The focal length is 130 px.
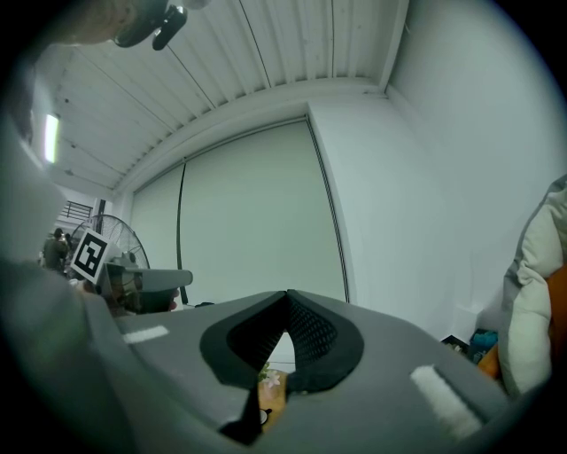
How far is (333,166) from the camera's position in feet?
3.14

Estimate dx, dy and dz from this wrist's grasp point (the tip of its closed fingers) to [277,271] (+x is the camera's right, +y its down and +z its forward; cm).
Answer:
(-5.2, 34.4, 98.2)

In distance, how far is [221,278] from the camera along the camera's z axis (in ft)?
3.89

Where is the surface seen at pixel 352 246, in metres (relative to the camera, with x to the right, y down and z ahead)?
(0.444, 0.142, 0.824)

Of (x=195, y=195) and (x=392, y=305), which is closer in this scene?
(x=392, y=305)

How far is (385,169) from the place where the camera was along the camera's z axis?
86.7 cm

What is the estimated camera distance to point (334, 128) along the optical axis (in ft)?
3.37

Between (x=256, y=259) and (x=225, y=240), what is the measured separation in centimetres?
37.7

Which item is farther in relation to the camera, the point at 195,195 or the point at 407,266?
the point at 195,195

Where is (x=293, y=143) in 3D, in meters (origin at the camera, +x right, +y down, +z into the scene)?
(0.095, -0.874, 1.310)

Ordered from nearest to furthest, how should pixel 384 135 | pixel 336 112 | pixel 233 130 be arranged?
pixel 384 135 → pixel 336 112 → pixel 233 130

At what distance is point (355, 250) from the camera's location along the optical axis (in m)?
0.81

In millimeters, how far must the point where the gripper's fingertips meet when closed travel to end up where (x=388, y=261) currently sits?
973

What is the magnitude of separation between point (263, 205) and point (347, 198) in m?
0.73

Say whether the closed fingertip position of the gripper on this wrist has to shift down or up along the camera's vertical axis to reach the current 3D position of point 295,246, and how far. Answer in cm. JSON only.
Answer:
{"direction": "down", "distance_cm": 13.3}

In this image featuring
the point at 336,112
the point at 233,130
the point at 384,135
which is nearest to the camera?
the point at 384,135

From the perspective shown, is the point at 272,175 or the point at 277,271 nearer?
the point at 277,271

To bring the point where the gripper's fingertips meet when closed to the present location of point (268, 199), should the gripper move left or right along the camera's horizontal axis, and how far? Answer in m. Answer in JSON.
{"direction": "left", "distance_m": 0.142}

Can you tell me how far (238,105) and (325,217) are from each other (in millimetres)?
1670

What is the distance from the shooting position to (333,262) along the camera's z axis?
3.319ft

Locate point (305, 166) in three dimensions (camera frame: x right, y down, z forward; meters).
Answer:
(0.197, -0.563, 1.227)

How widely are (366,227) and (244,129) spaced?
172.7 centimetres

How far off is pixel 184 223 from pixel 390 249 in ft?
6.74

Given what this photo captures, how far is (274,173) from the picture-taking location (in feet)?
4.20

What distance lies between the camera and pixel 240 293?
111.7 centimetres

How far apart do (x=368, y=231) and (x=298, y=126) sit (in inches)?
53.85

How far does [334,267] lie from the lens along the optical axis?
1004 mm
